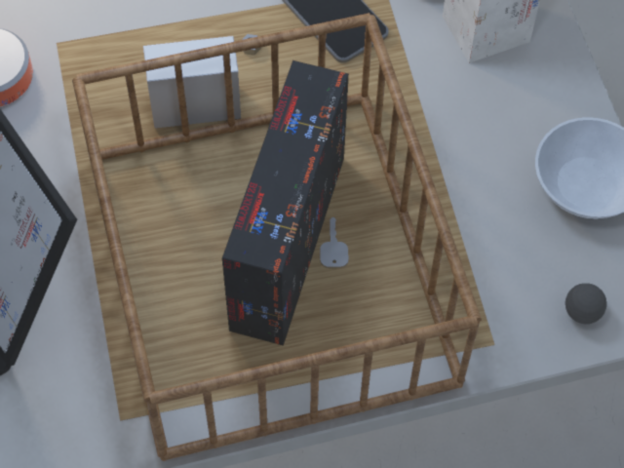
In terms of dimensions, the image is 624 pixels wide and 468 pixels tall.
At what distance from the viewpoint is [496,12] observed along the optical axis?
1492 millimetres

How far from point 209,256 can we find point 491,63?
37.8cm

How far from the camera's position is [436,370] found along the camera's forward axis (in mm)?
1389

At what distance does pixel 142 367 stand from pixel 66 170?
0.338 m

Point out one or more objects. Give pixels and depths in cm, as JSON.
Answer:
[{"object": "box", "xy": [286, 203], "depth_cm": 129.5}, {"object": "key", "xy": [333, 251], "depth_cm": 144.4}]

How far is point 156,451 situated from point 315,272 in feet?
0.783

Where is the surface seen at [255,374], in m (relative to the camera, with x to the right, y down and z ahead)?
(-0.047, 0.119, 1.223)

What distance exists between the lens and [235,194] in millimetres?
1478

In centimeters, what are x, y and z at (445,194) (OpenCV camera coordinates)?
(13.6, -4.0, 148.0)

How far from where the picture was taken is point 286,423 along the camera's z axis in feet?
4.421

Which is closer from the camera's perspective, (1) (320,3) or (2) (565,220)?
(2) (565,220)

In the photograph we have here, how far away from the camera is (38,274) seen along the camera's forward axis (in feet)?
4.243

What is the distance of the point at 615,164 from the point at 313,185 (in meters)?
0.357

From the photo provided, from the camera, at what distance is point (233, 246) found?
1.274 metres

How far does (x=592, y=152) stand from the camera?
58.96 inches

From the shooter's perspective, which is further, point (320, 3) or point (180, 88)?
point (320, 3)

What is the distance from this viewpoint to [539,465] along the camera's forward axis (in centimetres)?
206.3

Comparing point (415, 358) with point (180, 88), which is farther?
point (180, 88)
